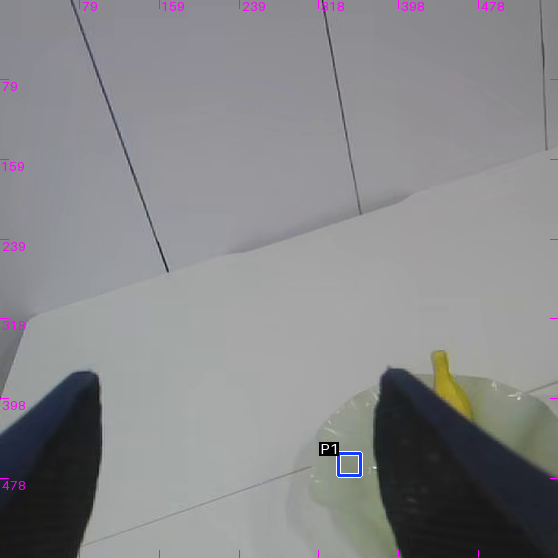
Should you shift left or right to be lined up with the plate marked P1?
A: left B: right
B: right
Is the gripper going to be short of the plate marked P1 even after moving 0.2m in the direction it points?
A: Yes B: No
A: Yes
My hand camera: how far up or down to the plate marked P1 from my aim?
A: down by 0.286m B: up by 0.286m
A: down by 0.286m
